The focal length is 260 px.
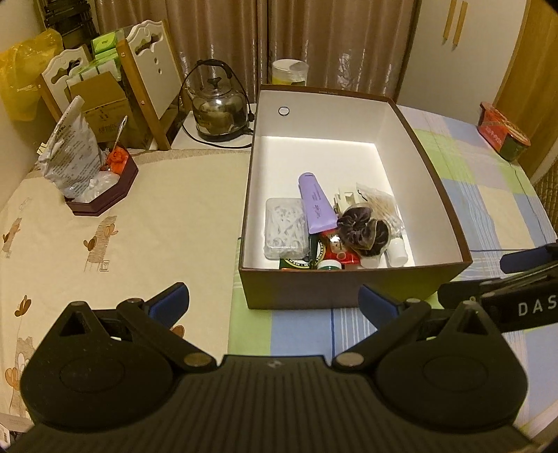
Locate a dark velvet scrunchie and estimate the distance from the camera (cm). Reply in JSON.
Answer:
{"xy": [364, 232], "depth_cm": 29.3}

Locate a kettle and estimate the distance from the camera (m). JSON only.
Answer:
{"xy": [218, 105], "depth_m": 0.914}

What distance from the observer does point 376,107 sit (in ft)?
1.386

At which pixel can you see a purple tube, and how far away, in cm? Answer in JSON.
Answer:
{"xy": [316, 206], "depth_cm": 36.5}

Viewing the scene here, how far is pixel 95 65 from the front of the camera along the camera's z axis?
0.661 metres

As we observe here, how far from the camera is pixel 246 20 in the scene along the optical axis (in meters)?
1.097

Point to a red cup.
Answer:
(502, 134)

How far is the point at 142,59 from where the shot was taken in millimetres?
716

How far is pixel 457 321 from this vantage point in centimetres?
6.8

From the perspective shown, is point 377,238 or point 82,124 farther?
point 82,124

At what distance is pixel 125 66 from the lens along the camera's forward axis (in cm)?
66.2

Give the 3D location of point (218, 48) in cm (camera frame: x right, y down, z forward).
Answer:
(-31.8, -99.7, 122.9)

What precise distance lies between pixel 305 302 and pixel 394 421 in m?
0.252

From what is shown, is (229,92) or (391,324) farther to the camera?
(229,92)

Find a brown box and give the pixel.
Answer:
(352, 289)

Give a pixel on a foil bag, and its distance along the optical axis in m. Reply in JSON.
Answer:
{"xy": [75, 153], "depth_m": 0.696}

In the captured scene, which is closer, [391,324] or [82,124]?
[391,324]

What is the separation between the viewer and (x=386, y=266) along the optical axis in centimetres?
33.8

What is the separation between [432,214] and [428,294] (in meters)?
0.106

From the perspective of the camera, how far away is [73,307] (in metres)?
0.074

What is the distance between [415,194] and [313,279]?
23.2 cm

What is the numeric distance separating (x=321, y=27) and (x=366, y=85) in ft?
1.522

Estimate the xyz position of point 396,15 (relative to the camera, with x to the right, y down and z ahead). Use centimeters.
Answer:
(67.0, -112.5, 95.8)
